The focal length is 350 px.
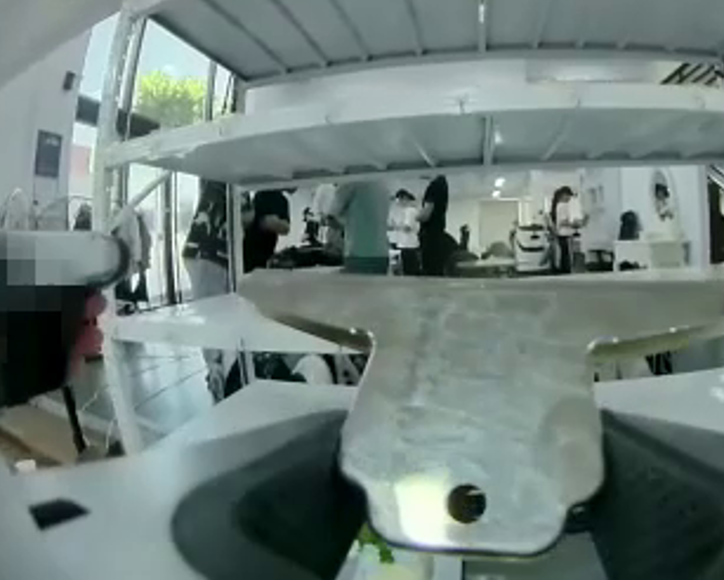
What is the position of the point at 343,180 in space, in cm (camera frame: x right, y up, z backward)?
(-7.8, 38.9, -126.4)

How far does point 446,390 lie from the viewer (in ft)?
0.27

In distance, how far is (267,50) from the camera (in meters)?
1.11

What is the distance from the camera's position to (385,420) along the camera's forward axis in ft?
0.28

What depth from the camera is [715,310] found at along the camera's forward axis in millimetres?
64

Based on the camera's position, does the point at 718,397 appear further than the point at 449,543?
Yes

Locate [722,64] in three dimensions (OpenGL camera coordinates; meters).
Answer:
(1.292, 0.832, -0.698)

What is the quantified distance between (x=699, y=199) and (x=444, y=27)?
3.12 m

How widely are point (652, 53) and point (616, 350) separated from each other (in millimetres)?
1476

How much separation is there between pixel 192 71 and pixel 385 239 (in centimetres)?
496.6

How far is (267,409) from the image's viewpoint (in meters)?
1.23

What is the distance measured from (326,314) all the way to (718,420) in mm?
1201

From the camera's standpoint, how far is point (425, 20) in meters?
0.90

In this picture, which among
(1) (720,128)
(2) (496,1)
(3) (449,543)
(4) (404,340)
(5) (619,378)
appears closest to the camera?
(3) (449,543)

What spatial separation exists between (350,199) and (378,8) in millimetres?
1579

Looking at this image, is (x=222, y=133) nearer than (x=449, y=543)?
No

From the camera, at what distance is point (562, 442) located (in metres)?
0.07

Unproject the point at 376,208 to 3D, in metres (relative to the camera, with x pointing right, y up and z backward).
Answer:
(0.084, 0.553, -2.417)

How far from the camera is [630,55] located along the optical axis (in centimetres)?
84.8

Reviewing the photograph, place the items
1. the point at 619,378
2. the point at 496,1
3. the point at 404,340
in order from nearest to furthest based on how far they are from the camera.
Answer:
the point at 404,340
the point at 496,1
the point at 619,378

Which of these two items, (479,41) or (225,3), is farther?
(479,41)

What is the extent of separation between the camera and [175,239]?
540.2 cm

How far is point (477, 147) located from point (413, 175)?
0.28 m
